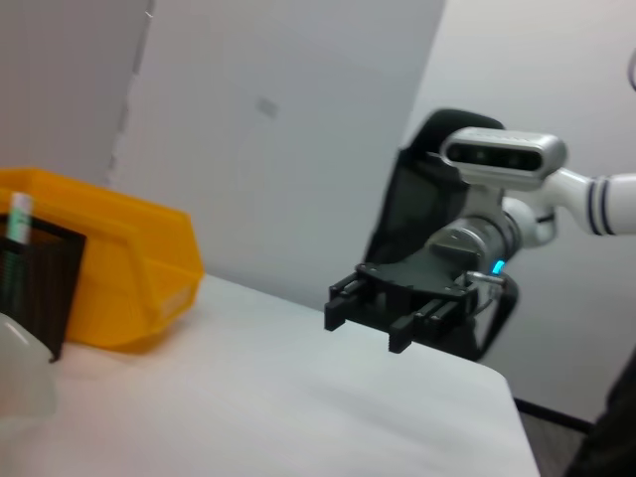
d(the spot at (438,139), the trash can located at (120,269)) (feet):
6.4
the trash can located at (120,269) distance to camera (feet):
1.7
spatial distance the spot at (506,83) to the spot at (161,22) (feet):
6.0
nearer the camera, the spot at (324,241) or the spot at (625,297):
spot at (324,241)
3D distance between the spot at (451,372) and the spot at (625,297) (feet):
6.9
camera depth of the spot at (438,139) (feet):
7.6
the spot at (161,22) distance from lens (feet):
2.8
